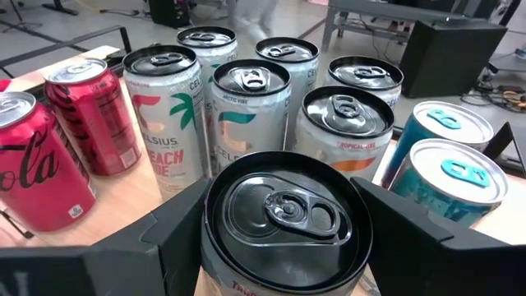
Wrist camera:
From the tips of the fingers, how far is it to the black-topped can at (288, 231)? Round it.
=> about 1 inch
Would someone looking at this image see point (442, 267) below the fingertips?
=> yes
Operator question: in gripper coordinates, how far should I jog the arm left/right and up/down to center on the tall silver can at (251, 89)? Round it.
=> 1 inch to the left and 1 inch up
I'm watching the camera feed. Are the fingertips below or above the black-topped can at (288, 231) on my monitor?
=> above
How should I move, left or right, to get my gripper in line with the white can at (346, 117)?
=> right
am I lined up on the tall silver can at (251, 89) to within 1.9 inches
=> yes
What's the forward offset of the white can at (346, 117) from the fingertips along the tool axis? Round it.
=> about 2 inches
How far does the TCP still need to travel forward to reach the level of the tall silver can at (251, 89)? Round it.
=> about 3 inches
